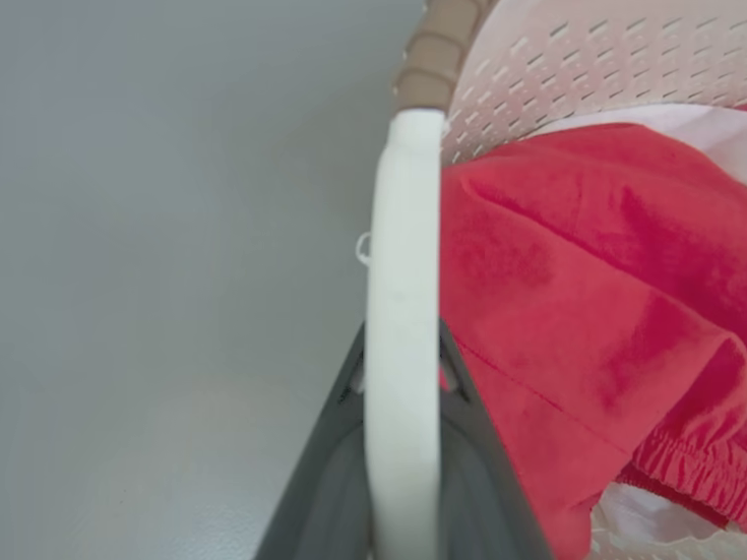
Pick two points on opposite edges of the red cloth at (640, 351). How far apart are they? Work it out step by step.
True size ~ 12.4 cm
Endpoints: (600, 126), (665, 485)
Apparent size = sqrt((665 - 600)**2 + (485 - 126)**2) = 365 px
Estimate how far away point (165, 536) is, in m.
0.20
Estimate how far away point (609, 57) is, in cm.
15.5
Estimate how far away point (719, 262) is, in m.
0.15
